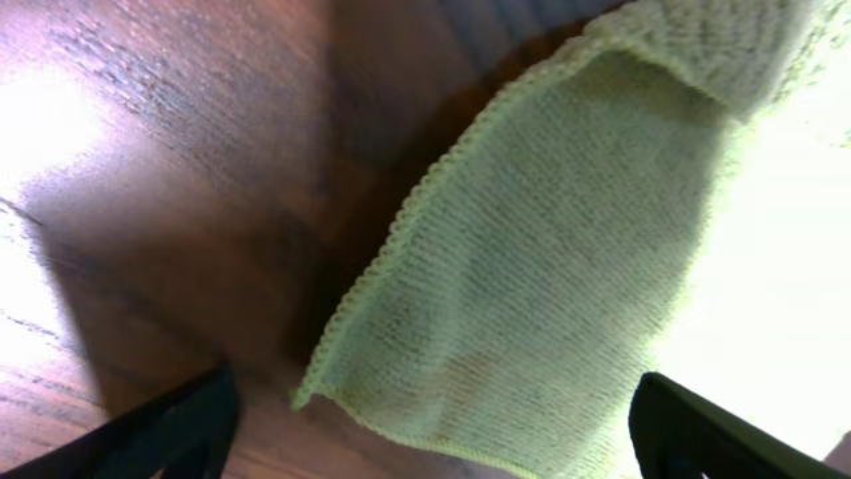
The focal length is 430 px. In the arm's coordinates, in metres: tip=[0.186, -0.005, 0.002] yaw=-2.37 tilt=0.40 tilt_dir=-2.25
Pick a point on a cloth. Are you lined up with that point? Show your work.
Cloth: pixel (599, 257)
Going straight down, the gripper lands at: (409, 366)
Offset right in the image ≈ 0.057 m
Offset up in the image ≈ 0.017 m
Image right, in the arm's axes = (cos(yaw), sin(yaw)) = (cos(-2.37), sin(-2.37)) = (-0.717, -0.697)
Image up, in the arm's axes = (-sin(yaw), cos(yaw)) = (0.697, -0.717)
Move = offset right · image right + offset up · image up = 0.057 · (-0.717, -0.697) + 0.017 · (0.697, -0.717) = (-0.029, -0.052) m
New position = tip + move = (0.186, -0.005) + (-0.029, -0.052) = (0.157, -0.057) m
Distance to move = √((-0.029)² + (-0.052)²) = 0.060 m
Lined up (within 0.02 m)? 0.060 ≥ 0.02, so no
